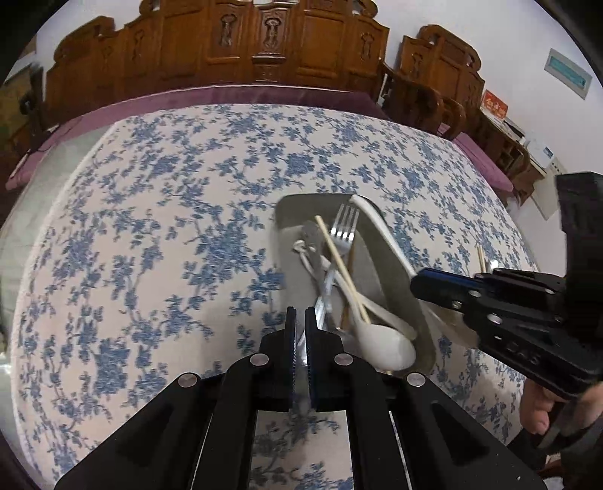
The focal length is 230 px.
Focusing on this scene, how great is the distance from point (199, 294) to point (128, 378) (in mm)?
124

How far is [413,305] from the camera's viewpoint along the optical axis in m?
0.213

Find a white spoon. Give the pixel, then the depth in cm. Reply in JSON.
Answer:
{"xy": [384, 343], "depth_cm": 18.0}

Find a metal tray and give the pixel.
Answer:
[397,267]

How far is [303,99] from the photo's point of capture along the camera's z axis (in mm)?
808

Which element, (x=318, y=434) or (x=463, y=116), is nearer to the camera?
(x=318, y=434)

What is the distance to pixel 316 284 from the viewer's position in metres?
0.248

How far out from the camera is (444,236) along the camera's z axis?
333 mm

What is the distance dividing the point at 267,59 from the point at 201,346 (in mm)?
1207

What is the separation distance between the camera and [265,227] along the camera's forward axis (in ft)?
0.926

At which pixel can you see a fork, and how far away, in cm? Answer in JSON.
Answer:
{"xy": [345, 230], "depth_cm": 26.2}

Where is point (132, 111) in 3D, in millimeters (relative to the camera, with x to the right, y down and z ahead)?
(-736, -632, 654)

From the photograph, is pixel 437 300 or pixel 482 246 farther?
pixel 482 246

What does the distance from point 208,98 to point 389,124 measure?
2.307ft

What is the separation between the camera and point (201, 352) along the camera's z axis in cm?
19.3

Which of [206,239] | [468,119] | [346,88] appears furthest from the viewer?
[468,119]

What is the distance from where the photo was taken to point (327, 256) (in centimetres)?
25.5

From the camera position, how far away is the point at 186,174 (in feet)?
1.030

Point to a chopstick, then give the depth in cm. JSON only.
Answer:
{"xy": [339, 264], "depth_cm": 23.3}

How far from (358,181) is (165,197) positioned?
0.301 m

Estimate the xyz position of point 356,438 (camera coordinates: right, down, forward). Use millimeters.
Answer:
(14, 48, 46)
